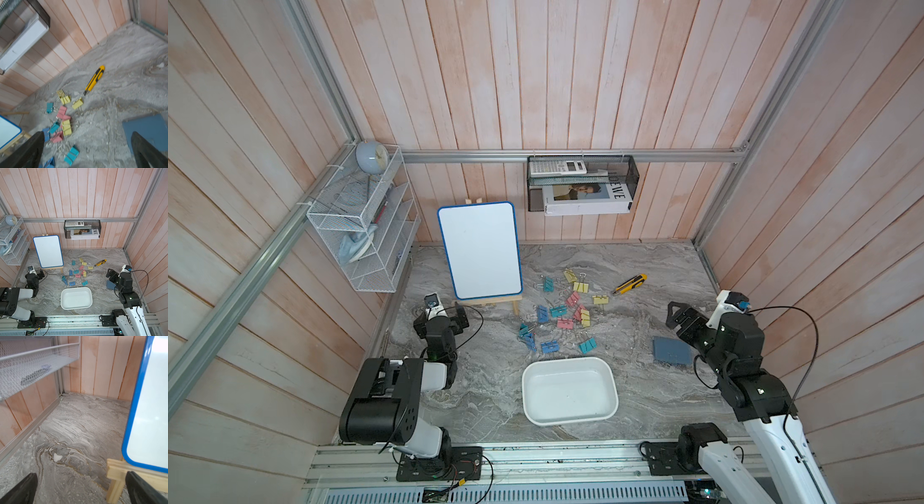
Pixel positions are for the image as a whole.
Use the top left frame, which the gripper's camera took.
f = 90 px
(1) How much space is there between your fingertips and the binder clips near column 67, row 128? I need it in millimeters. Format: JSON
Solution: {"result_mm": 322}
